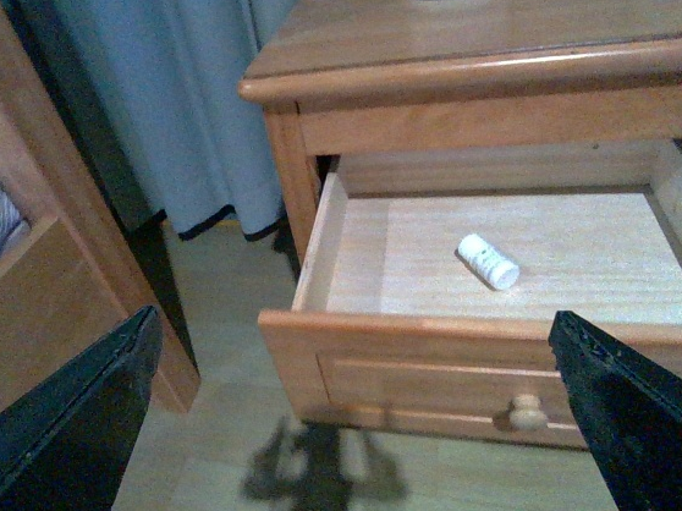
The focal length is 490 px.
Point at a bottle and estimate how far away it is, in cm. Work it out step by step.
Position in the image: (483, 257)
Opposite edges: (463, 238), (512, 283)
Size in the image = √((512 − 463)² + (283 − 238)²) = 67 px
Actual size ≈ 6.2 cm
Distance from the camera = focal length × actual size ÷ size in the image = 490 × 6.2 ÷ 67 = 45.3 cm
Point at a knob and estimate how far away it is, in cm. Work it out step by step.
Position in the image: (526, 416)
Opposite edges: (528, 394), (528, 429)
Size in the image = 429 − 394 = 35 px
Actual size ≈ 2.4 cm
Distance from the camera = focal length × actual size ÷ size in the image = 490 × 2.4 ÷ 35 = 33.6 cm
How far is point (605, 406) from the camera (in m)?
0.085
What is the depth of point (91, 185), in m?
0.519
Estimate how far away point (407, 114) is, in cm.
43.3
